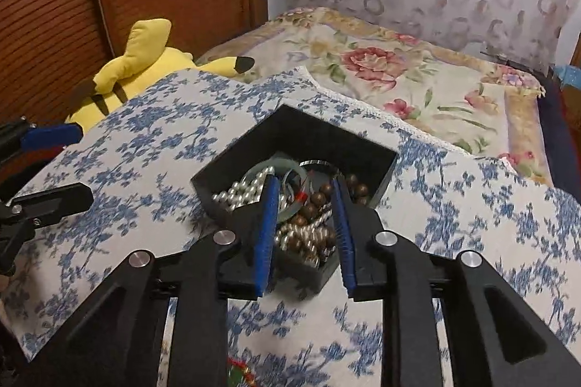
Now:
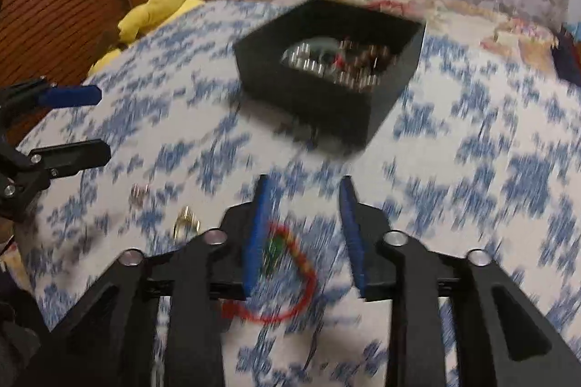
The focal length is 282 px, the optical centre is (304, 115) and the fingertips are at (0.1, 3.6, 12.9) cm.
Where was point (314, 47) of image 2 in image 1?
[278, 166]
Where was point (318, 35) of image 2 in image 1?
[283, 152]
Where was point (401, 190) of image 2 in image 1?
[348, 335]
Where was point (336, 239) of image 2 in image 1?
[285, 373]
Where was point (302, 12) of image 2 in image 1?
[266, 128]
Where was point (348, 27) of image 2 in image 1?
[315, 146]
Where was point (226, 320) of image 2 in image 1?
out of view
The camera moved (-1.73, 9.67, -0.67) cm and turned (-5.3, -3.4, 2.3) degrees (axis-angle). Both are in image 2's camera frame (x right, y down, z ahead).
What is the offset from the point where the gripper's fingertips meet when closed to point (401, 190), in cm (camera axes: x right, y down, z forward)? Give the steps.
In image 1: (348, 335)
Lens distortion: too large to triangulate
Depth ≈ 18.1 cm
Right of the camera ≈ 6.7 cm
Down from the camera ≈ 5.2 cm
Offset = (right, down, depth) − fingertips = (6.7, 5.2, 18.1) − (0.1, 3.6, 12.9) = (6.6, 1.6, 5.2) cm
Would closing now pinch that exact spot? no
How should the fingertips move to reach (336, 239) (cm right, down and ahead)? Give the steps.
In image 1: (285, 373)
Lens distortion: too large to triangulate
Depth ≈ 16.1 cm
Right of the camera ≈ 1.9 cm
Down from the camera ≈ 7.6 cm
Offset = (right, down, depth) − fingertips = (1.9, 7.6, 16.1) − (0.1, 3.6, 12.9) = (1.8, 4.0, 3.2) cm
Would closing now pinch that exact spot? no
